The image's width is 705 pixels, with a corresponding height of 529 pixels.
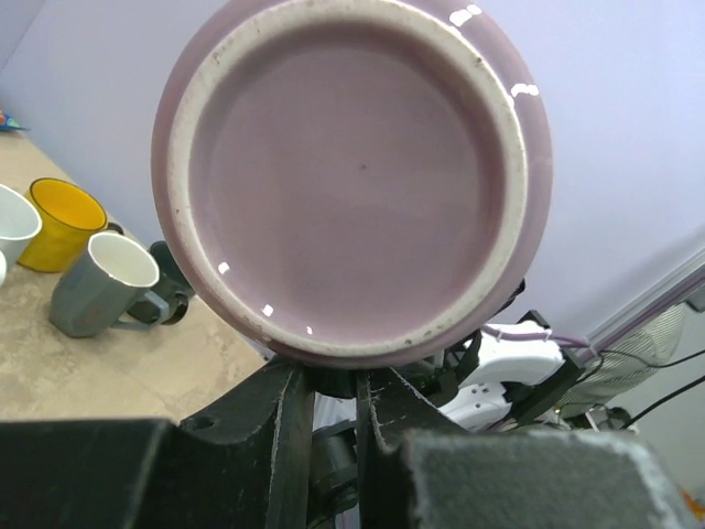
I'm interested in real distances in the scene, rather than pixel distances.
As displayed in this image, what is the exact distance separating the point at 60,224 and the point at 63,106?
364 millimetres

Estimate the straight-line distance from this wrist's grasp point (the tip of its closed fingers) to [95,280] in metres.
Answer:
0.411

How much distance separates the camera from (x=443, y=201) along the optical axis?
0.085 metres

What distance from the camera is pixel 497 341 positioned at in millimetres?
439

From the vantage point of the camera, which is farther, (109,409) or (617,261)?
(617,261)

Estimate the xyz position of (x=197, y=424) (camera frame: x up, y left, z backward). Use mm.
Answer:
(-26, 27, -70)

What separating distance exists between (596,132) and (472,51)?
0.682 metres

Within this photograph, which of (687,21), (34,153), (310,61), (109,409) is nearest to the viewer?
(310,61)

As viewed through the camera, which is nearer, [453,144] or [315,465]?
[453,144]

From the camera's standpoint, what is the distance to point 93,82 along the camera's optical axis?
0.710 metres

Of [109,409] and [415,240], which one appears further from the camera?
[109,409]

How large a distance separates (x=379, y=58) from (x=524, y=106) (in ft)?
0.093

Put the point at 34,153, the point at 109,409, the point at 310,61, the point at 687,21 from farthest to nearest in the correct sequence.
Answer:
the point at 34,153 → the point at 687,21 → the point at 109,409 → the point at 310,61

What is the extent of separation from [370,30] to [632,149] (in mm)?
714

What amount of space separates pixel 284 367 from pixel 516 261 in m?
0.059

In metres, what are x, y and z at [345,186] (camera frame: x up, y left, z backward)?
(0.016, 0.003, -0.085)

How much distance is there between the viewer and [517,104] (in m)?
0.079

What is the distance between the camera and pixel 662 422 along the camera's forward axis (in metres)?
2.038

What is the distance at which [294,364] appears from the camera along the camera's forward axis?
0.106 m

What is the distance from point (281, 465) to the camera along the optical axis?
70mm

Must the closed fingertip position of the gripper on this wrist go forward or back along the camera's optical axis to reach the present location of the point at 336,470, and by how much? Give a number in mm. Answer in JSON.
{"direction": "forward", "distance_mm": 327}

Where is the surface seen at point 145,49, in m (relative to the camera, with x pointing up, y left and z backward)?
(0.354, 0.346, -0.687)

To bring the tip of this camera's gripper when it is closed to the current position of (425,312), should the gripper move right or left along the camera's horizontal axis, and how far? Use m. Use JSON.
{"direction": "right", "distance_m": 0.022}

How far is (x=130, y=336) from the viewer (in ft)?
1.860

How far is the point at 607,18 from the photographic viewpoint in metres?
0.599

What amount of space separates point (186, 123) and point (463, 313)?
68 millimetres

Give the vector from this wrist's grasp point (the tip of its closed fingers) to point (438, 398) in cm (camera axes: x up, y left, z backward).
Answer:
(-8.5, -7.5, -21.3)
